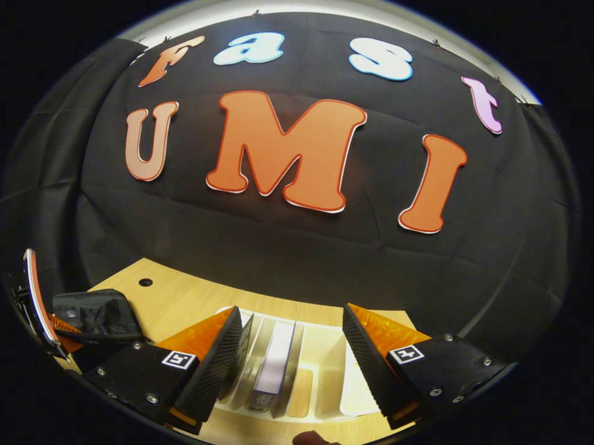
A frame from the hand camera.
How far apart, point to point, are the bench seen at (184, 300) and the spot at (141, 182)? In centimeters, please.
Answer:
Just about 49.1 cm.
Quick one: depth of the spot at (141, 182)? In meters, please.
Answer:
Looks like 0.538 m.
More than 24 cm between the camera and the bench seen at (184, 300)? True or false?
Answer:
True
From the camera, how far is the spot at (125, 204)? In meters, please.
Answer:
Estimated at 0.579 m.
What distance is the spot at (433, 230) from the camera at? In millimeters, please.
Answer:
The depth is 491 mm.
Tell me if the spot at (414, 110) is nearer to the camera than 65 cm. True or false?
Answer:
True
